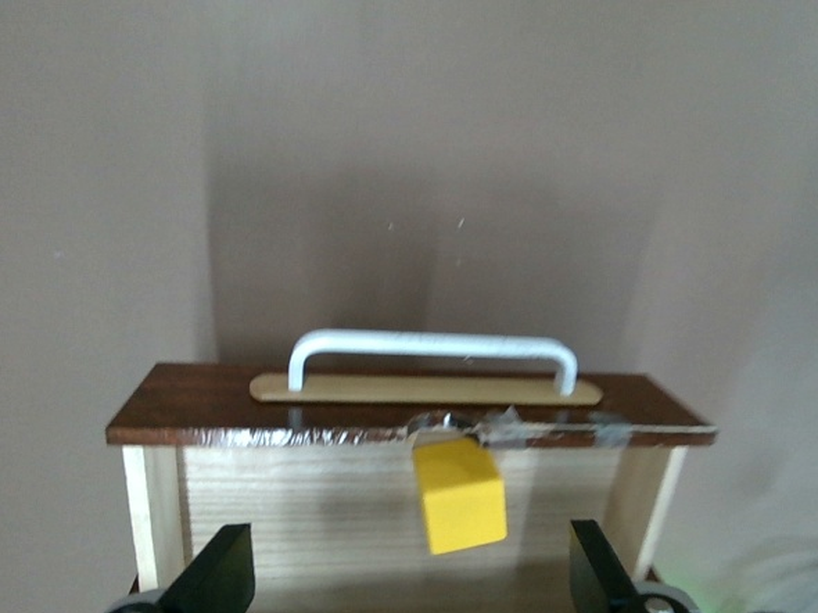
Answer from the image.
Left or right of the claw is the block? Use a full sentence.
=> To bring the tool in line with the block, nudge it right.
Left or right of the claw is the white handle? Use a full sentence.
=> To bring the tool in line with the white handle, nudge it left.
In the end effector's frame, what's the up/down move from the current aim to the white handle? Use a full sentence.
=> Viewed through the wrist-mounted camera, the white handle is displaced vertically from the gripper's boresight by 4.2 centimetres up.
